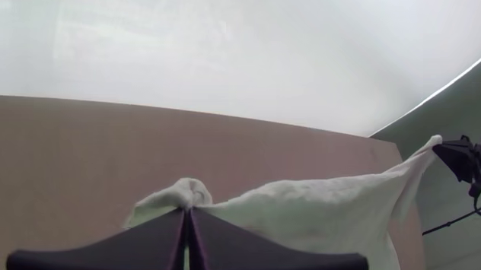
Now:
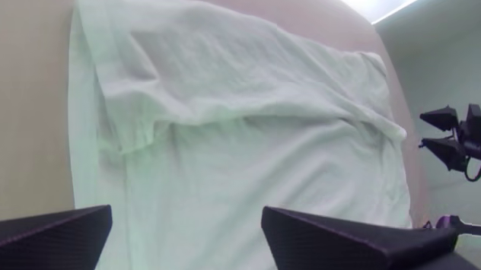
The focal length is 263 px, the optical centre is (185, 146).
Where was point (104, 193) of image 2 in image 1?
out of view
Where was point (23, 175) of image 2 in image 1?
out of view
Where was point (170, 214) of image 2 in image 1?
out of view
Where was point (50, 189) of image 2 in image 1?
out of view
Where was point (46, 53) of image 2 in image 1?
out of view
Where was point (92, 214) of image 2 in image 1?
on the gripper
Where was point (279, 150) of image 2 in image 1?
out of view
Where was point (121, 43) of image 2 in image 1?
out of view
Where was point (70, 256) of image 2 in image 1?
on the gripper
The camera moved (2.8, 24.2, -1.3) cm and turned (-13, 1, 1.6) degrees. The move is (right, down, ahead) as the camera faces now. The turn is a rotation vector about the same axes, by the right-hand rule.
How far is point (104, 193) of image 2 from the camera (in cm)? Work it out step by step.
Same point in image 1: out of view, so can't triangulate
Depth by eye ~ 17.5 cm
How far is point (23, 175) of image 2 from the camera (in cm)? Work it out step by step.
Same point in image 1: out of view, so can't triangulate
Depth by eye ~ 15.2 cm
